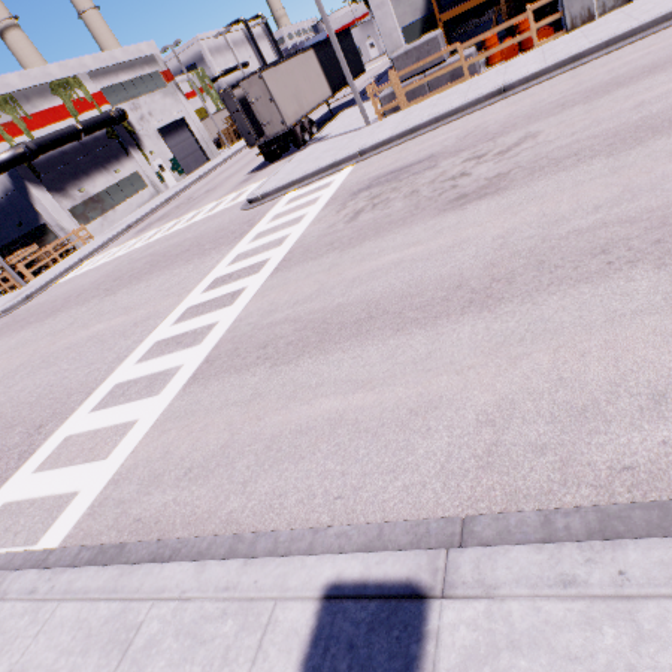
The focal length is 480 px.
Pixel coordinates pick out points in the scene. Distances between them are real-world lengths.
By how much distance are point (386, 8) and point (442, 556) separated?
28452 mm

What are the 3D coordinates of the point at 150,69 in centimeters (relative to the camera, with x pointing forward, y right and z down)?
(5097, -1721, -2487)

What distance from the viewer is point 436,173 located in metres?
11.4

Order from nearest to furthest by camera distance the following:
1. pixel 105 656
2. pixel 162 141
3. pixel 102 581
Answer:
pixel 105 656
pixel 102 581
pixel 162 141

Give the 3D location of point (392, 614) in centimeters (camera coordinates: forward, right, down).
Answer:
(275, 35, 172)

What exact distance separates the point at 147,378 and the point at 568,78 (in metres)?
12.9

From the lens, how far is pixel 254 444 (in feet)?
18.4

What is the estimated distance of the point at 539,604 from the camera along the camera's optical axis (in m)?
2.37

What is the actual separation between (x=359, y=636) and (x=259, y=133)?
96.5 feet

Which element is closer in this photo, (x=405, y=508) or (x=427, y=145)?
(x=405, y=508)

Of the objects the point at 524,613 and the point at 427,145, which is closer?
the point at 524,613

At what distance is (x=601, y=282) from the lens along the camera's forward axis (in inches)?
195

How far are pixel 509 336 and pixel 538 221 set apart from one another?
9.05 ft

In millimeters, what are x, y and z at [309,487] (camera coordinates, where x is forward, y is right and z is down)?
(4505, -238, 1468)

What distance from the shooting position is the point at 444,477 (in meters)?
3.79

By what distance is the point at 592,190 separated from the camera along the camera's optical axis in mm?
6881

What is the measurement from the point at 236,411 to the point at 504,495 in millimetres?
4042

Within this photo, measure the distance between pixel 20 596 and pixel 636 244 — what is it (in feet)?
24.5

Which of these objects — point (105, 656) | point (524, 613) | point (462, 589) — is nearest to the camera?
point (524, 613)

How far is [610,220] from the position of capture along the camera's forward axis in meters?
5.94

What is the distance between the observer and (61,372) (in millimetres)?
12400

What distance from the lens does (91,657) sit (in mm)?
3687

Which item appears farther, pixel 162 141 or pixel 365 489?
pixel 162 141
